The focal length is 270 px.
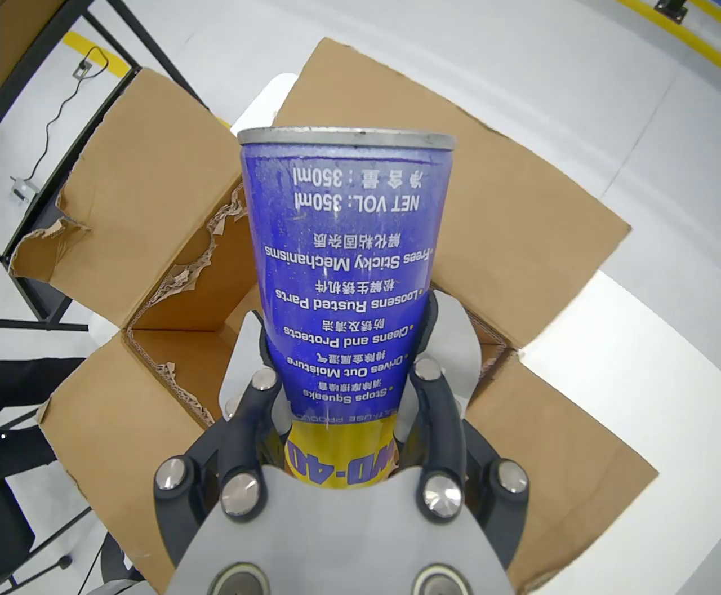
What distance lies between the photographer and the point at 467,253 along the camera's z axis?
22.3 centimetres

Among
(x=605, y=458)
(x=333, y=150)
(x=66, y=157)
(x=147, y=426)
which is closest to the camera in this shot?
(x=333, y=150)

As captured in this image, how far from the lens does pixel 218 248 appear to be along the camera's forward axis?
30.9cm

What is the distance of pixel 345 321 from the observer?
3.26 inches

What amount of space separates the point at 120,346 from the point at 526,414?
371mm

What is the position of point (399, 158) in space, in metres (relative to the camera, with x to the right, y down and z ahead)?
(0.010, -0.032, 0.066)

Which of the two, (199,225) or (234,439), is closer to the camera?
(234,439)

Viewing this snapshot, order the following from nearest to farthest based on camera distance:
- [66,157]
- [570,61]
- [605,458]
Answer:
[605,458], [66,157], [570,61]

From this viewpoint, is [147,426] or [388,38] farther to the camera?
[388,38]

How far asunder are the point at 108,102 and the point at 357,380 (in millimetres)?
1078

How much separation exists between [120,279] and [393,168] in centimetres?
31.0

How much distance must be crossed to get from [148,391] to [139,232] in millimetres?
152

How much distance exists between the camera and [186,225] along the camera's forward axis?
0.265 m

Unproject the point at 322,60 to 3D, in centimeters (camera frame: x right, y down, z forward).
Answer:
(-3.2, -21.2, 24.1)

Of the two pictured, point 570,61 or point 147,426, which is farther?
point 570,61

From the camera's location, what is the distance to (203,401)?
0.271 m

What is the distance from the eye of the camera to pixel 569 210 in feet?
0.661

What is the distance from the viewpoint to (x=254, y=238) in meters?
0.087

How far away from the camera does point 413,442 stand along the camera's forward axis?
0.079 m

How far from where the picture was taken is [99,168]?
235 millimetres

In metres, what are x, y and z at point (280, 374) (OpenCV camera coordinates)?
(-0.028, 0.030, 0.100)

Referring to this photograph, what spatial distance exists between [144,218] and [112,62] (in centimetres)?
158.2
